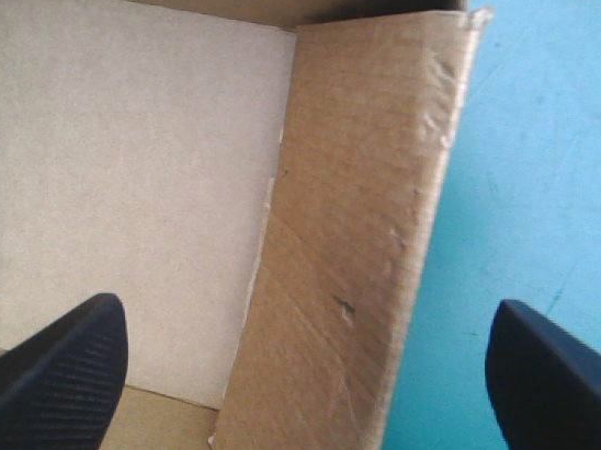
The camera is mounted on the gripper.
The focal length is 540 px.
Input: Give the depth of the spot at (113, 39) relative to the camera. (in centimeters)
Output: 23 cm
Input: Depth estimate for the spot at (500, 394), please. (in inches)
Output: 5 in
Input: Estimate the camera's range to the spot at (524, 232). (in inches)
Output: 9 in
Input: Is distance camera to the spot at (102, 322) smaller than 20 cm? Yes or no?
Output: yes
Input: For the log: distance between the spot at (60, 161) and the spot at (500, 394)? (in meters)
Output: 0.21 m
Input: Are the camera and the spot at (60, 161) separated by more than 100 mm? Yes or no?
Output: yes
